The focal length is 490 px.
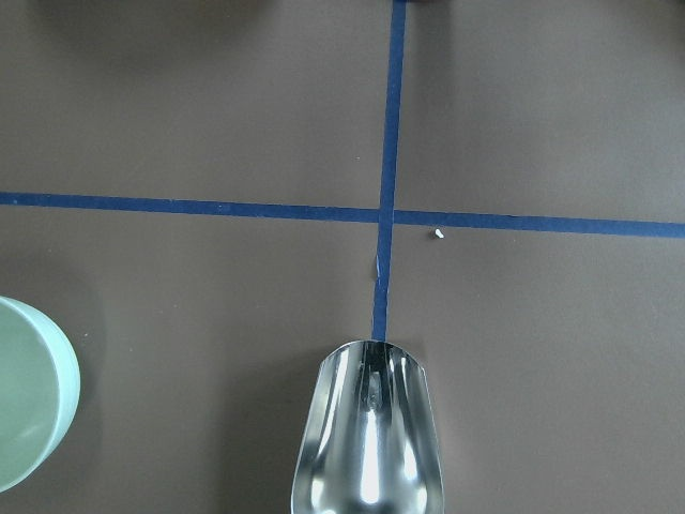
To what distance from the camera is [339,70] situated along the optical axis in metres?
0.362

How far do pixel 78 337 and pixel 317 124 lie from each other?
0.798 ft

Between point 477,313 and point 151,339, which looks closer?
point 477,313

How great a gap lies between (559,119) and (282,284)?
228mm

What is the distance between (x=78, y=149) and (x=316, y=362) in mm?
244

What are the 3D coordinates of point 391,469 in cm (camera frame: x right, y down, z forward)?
(3.2, 14.3, 33.0)

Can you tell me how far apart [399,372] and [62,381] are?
0.230 meters

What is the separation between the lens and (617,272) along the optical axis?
0.340 meters

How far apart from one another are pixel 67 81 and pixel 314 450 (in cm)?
33.2

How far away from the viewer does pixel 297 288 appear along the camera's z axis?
36.2 centimetres

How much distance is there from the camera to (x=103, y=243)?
377 mm

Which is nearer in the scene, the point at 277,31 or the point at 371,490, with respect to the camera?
the point at 371,490

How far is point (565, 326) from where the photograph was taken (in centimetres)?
34.3

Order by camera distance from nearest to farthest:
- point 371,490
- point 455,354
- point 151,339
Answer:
point 371,490
point 455,354
point 151,339

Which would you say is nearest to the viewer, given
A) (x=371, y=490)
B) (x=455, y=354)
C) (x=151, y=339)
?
(x=371, y=490)

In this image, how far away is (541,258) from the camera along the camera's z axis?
0.345m

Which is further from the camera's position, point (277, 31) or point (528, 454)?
point (277, 31)

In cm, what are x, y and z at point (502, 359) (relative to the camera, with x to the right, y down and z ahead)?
(11.1, 7.3, 34.7)

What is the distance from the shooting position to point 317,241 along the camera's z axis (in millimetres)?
361

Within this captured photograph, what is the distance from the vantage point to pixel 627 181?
0.340 metres

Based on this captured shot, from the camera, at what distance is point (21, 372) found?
371 millimetres

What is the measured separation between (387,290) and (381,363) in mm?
51

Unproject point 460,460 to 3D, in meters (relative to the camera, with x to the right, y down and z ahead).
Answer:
(0.082, 0.145, 0.348)
